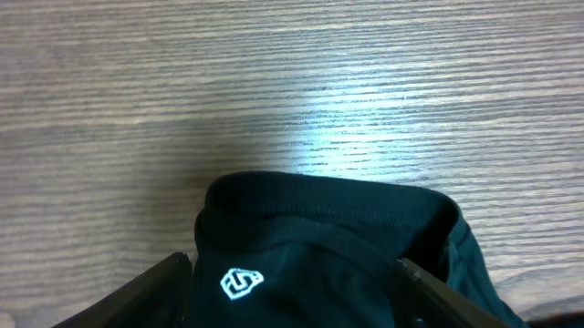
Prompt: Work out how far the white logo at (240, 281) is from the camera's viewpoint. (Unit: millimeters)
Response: 136

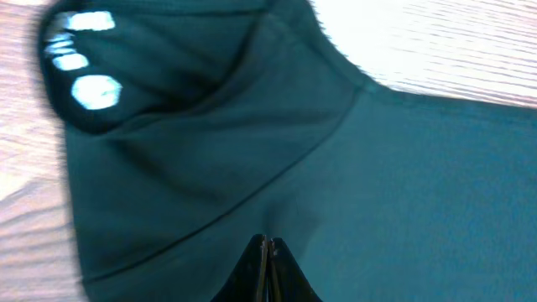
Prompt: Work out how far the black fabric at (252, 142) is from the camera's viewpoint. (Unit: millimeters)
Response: 157

